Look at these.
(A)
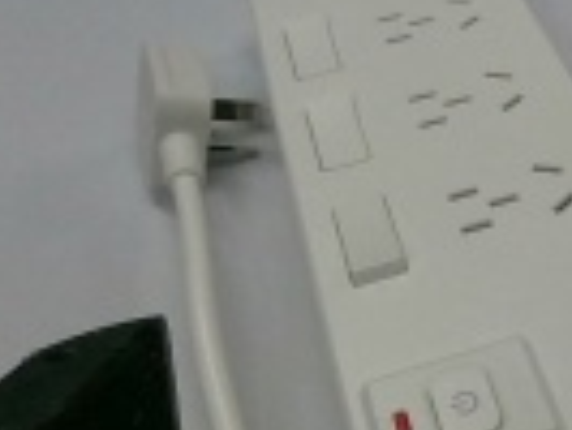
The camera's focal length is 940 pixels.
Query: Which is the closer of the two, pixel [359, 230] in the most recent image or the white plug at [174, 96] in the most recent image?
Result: pixel [359, 230] in the most recent image
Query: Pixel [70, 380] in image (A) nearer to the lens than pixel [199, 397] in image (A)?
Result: yes
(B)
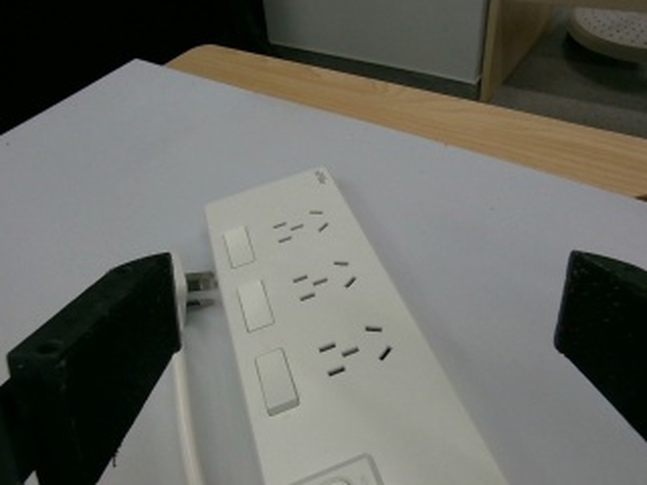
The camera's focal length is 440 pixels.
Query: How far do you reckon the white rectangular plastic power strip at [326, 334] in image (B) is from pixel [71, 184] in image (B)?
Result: 28.4 centimeters
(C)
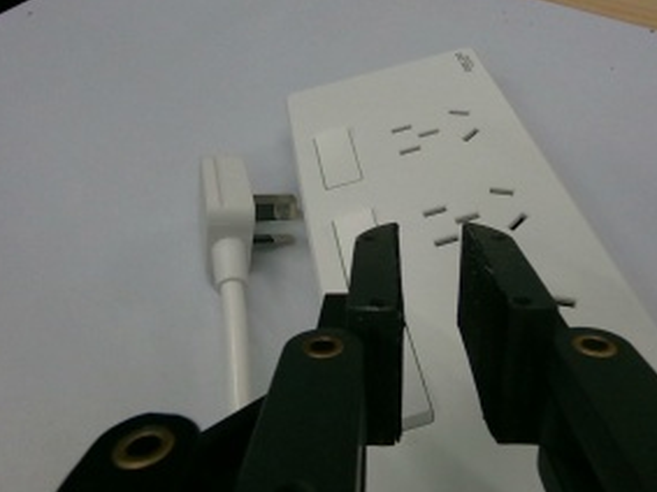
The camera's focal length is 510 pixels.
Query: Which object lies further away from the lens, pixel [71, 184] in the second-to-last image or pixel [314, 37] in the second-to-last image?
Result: pixel [314, 37] in the second-to-last image
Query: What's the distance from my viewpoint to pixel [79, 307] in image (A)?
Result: 28.3 centimeters
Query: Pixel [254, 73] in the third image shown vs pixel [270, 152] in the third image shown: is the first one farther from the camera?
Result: yes
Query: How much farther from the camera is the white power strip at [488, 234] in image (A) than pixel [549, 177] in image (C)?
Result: 6.8 centimeters
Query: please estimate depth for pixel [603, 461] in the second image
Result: 17.7 centimeters
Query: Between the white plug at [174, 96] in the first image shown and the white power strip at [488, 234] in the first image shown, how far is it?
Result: 10.5 centimeters
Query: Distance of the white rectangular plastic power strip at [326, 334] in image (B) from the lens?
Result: 20.8 centimeters
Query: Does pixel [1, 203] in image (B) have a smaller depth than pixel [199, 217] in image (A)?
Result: no
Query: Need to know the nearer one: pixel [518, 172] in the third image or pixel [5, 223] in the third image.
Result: pixel [518, 172] in the third image
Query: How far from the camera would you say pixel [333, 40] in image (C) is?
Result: 28.7 centimeters
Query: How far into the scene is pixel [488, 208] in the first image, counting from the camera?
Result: 23.4 centimeters
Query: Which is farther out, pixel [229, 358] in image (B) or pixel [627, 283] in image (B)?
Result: pixel [229, 358] in image (B)
